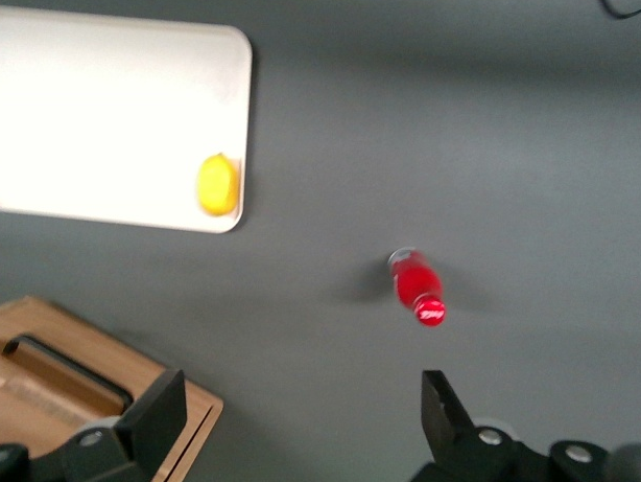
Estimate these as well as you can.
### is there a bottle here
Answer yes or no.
Yes.

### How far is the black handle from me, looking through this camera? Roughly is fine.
Roughly 0.49 metres.

